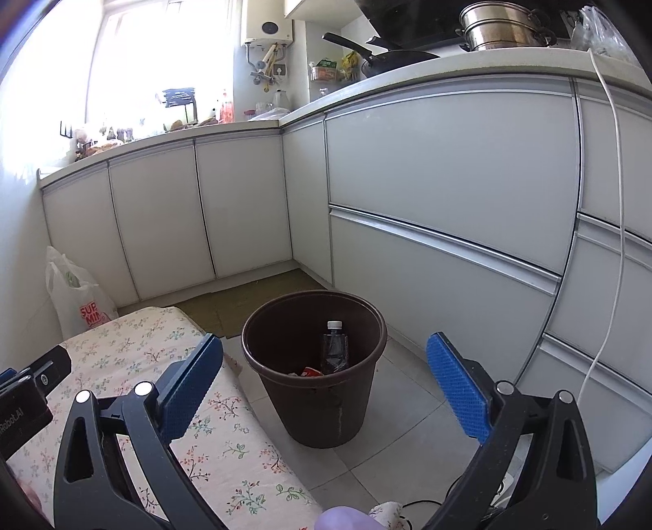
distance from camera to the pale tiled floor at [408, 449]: 434 mm.
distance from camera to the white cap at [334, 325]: 538 mm.
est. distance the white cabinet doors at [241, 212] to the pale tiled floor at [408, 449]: 1085 mm.
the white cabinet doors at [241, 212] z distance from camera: 1085 mm.
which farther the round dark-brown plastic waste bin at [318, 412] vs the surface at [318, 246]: The surface at [318, 246].
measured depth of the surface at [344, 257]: 854 mm.
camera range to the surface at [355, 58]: 1125 mm.
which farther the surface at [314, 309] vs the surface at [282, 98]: The surface at [282, 98].
